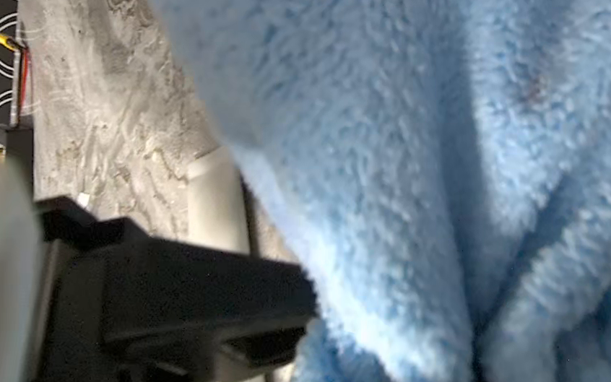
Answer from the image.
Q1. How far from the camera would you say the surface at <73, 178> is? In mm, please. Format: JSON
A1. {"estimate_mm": 439}

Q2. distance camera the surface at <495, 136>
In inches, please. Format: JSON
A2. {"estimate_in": 3.4}

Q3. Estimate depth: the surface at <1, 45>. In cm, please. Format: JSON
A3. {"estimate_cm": 63.4}

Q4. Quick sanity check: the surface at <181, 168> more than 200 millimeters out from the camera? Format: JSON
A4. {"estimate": true}

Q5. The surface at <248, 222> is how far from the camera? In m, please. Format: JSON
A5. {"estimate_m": 0.235}

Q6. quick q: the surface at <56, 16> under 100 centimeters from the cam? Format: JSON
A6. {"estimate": true}

